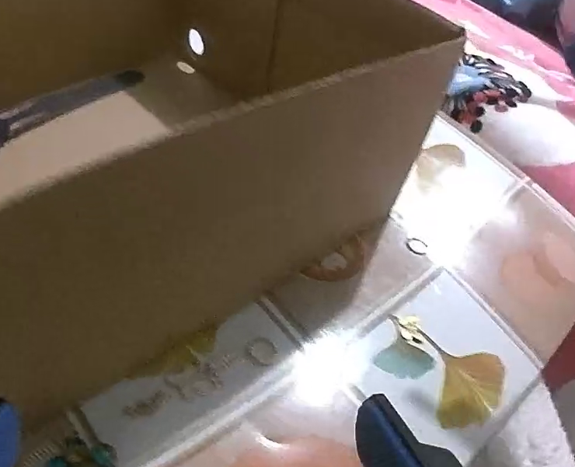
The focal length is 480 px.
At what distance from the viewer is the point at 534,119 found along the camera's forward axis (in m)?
0.343

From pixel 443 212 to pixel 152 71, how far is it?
220 mm

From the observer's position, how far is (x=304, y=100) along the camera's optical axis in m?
0.125

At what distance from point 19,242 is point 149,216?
3.4cm

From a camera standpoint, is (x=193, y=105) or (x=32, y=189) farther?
(x=193, y=105)

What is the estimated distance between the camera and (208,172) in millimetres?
117

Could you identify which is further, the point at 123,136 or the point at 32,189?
the point at 123,136

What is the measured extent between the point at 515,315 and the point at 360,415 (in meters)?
0.164

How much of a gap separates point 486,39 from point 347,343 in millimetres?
422

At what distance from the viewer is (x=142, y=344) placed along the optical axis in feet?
0.524

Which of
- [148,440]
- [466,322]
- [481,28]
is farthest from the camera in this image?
[481,28]

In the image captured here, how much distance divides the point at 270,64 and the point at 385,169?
11.2cm

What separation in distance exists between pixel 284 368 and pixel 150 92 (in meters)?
0.210

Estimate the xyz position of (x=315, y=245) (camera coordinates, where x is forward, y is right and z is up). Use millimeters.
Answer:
(213, 13, -5)

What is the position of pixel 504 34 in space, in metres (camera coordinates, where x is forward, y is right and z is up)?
(0.514, 0.278, 0.245)

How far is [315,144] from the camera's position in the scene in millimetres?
147

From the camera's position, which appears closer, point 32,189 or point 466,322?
point 32,189

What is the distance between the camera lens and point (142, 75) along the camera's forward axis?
319 mm

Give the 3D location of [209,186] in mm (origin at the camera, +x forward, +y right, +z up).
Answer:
(121, -20, 12)

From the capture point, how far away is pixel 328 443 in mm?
174

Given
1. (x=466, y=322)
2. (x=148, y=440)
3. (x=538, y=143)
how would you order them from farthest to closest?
(x=538, y=143) → (x=466, y=322) → (x=148, y=440)

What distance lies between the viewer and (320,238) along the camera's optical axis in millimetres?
210

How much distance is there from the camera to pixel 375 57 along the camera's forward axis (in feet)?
0.725
